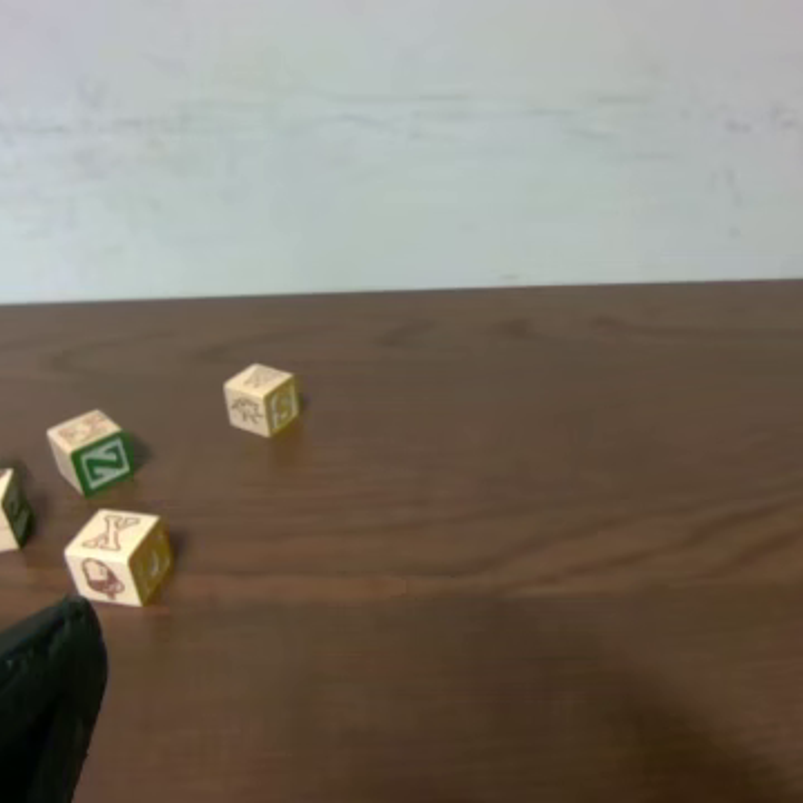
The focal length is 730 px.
Q: Test: the block near (121, 549) width greater than 0.03 metres?
A: yes
